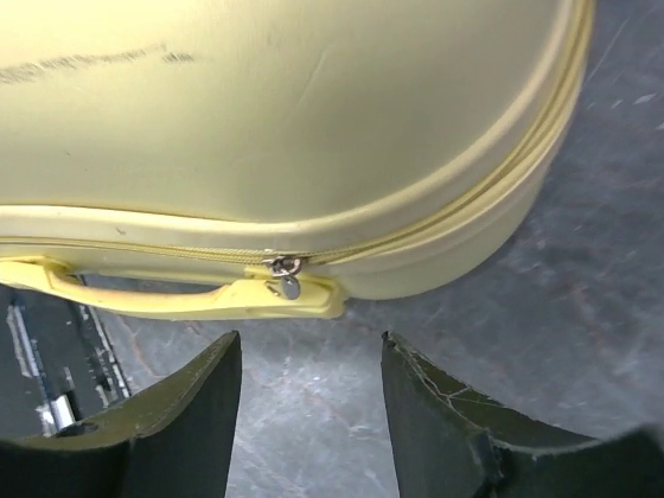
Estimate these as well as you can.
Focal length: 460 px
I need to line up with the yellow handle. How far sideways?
left 1.2 inches
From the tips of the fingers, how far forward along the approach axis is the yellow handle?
1.7 inches
